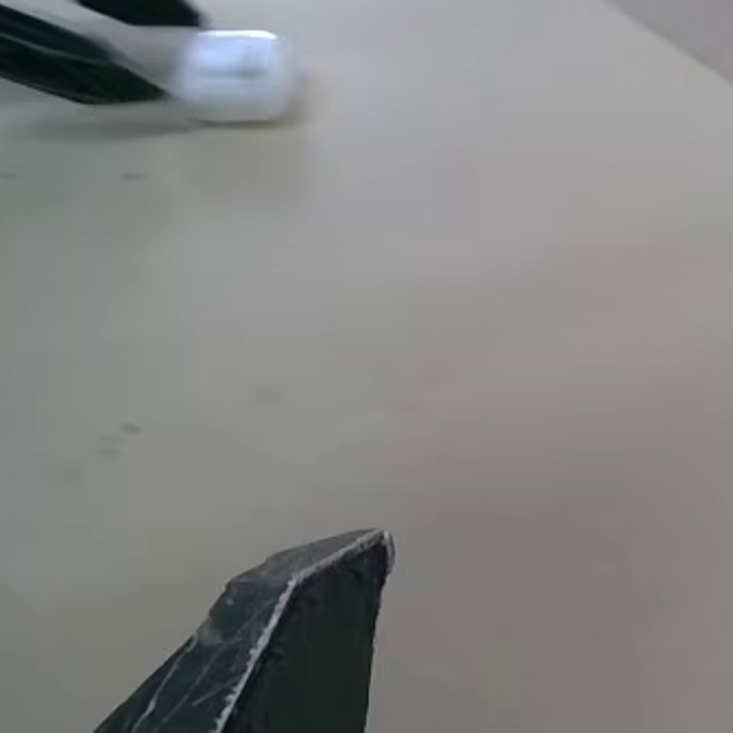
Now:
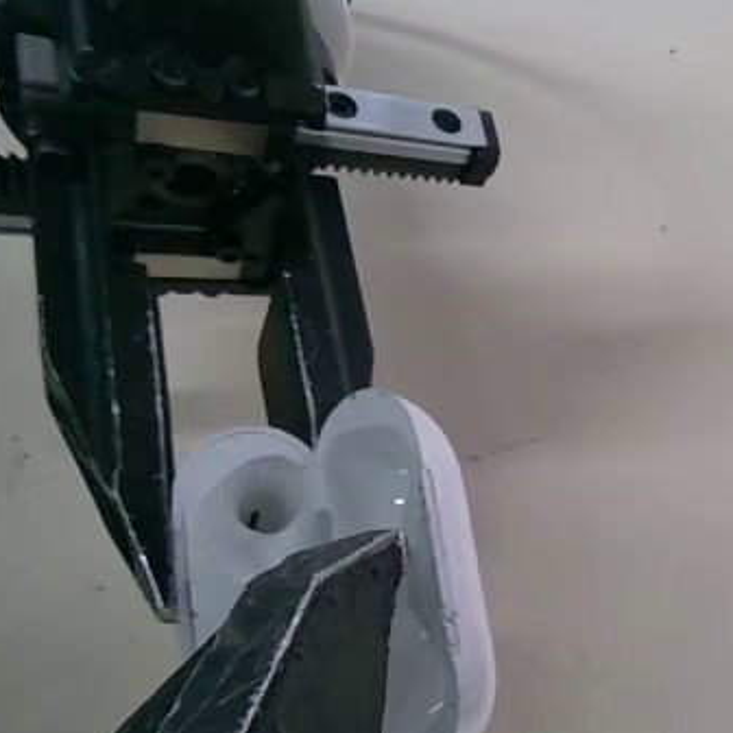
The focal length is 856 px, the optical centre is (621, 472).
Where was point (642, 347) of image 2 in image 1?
[508, 266]
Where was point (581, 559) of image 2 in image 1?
[513, 404]
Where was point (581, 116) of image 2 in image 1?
[403, 142]
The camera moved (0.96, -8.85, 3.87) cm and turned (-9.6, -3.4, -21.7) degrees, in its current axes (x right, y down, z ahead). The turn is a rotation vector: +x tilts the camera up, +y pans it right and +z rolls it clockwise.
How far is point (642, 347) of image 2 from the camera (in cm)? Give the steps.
Match in image 1: (508, 266)
Lens distortion: small
Without the rotation = (508, 266) rotated by (9.6, 3.4, 21.7) degrees = (670, 91)
Parallax in y = 91 - 347 = -256 px
Pixels from centre = 91 - 472 = -381 px
Depth = (focal length · move down - pixels from centre · move ahead) / parallax = (856 · (-8.85) - (-381) · 3.87) / (-256) = (-7575.6 - (-1474.47)) / (-256) = -6101.13 / (-256) = 23.8 cm
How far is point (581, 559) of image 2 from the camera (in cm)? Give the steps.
Match in image 1: (513, 404)
Lens distortion: small
Without the rotation = (513, 404) rotated by (9.6, 3.4, 21.7) degrees = (622, 233)
Parallax in y = 233 - 559 = -326 px
Pixels from centre = 233 - 472 = -239 px
Depth = (focal length · move down - pixels from centre · move ahead) / parallax = (856 · (-8.85) - (-239) · 3.87) / (-326) = (-7575.6 - (-924.93)) / (-326) = -6650.67 / (-326) = 20.4 cm
